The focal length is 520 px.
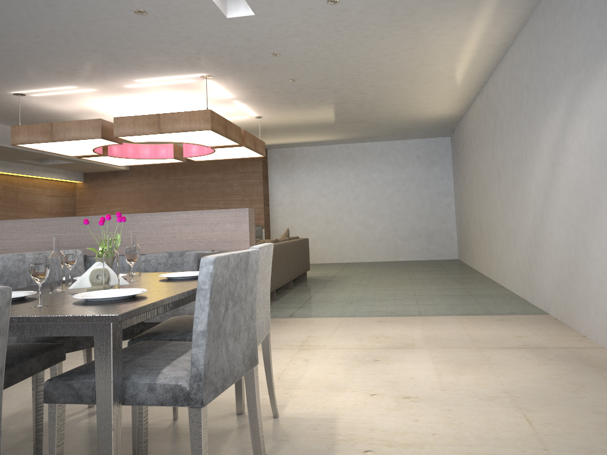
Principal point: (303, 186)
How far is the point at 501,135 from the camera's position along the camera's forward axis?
5861mm

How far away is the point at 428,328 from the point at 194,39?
123 inches

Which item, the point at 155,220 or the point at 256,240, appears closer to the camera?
the point at 155,220

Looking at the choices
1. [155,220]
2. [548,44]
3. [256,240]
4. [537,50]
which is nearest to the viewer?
[548,44]

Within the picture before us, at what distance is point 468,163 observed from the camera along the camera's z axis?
8450 mm

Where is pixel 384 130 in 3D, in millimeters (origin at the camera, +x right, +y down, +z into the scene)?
(1487, -1034, 9628)

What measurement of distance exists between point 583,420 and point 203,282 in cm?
171

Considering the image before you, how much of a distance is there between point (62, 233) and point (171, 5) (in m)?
2.59

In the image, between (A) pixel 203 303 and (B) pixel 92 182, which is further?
(B) pixel 92 182

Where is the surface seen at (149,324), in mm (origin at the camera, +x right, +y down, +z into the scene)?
(-1372, 1238, 4675)

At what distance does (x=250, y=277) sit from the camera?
164cm

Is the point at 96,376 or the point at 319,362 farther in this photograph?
the point at 319,362

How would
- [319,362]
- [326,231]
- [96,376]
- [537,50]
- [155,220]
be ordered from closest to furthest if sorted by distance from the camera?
[96,376]
[319,362]
[537,50]
[155,220]
[326,231]

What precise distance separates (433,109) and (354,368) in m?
5.72

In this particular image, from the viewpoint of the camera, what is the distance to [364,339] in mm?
3734

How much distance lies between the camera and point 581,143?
3408 mm

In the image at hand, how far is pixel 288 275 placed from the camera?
644 centimetres

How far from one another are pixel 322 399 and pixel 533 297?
10.3 ft

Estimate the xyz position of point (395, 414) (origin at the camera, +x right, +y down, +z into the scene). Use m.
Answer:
(0.40, 0.98, 2.26)

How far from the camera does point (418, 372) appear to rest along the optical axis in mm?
2866

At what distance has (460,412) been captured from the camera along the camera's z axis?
88.5 inches

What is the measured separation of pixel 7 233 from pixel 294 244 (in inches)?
130

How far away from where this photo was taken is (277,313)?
16.3 feet
